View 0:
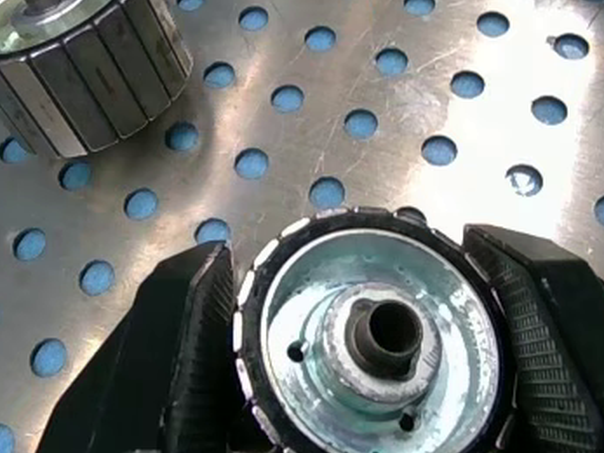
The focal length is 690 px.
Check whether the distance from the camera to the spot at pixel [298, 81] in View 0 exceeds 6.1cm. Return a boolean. true
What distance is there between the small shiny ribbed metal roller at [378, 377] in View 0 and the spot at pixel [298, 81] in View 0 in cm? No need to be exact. 7cm
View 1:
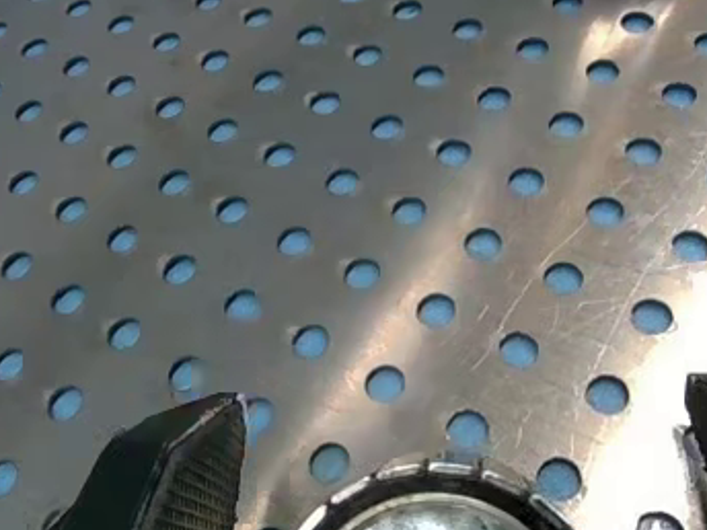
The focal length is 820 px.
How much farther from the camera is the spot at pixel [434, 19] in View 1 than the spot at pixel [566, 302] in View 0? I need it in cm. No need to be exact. 9cm
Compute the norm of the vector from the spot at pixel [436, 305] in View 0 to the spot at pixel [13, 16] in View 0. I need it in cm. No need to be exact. 9cm
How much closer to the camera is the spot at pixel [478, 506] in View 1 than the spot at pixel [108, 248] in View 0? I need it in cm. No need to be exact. 4cm
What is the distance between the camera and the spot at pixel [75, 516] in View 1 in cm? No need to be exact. 8cm
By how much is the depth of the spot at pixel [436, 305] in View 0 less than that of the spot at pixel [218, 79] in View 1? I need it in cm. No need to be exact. 8cm
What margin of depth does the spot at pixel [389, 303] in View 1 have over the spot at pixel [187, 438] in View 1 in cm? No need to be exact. 4cm
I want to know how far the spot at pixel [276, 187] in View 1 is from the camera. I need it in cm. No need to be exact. 16cm
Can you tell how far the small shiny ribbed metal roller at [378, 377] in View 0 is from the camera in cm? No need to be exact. 8cm
